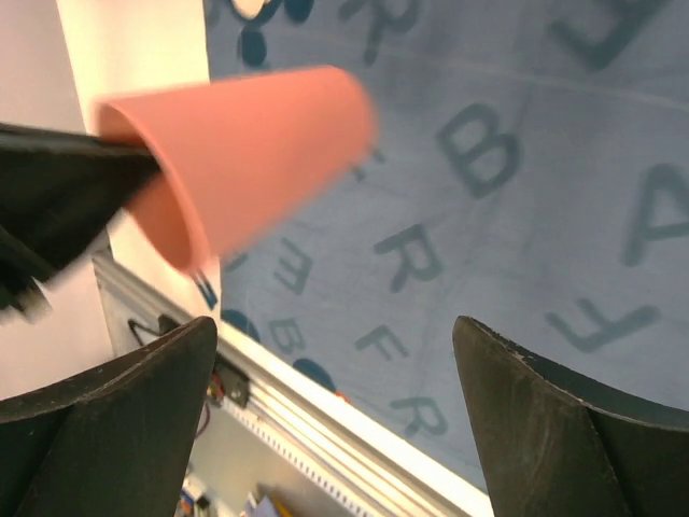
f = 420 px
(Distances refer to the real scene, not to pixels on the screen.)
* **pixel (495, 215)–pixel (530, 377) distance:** 212 mm
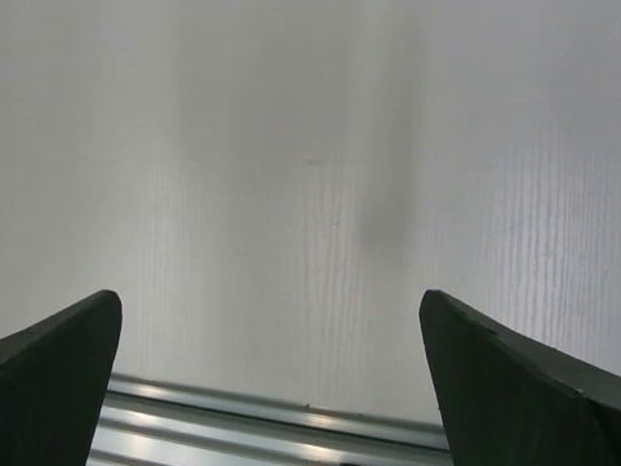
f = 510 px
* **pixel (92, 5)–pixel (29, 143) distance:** 119 mm
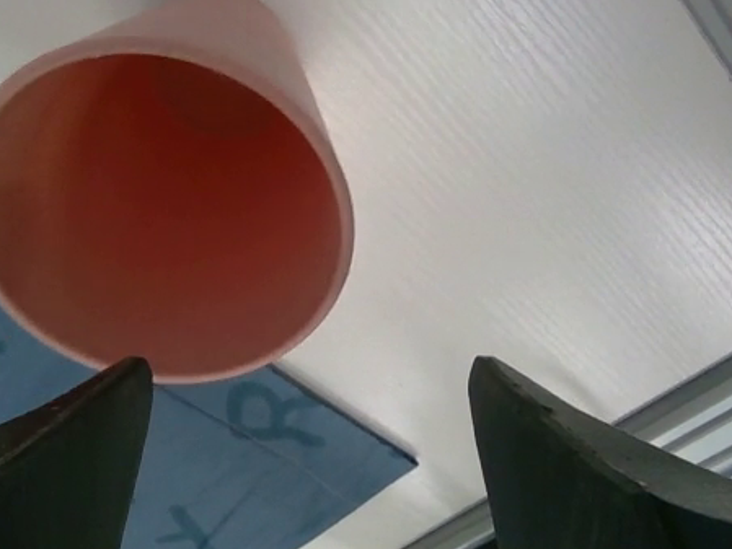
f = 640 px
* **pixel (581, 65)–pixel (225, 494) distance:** 302 mm
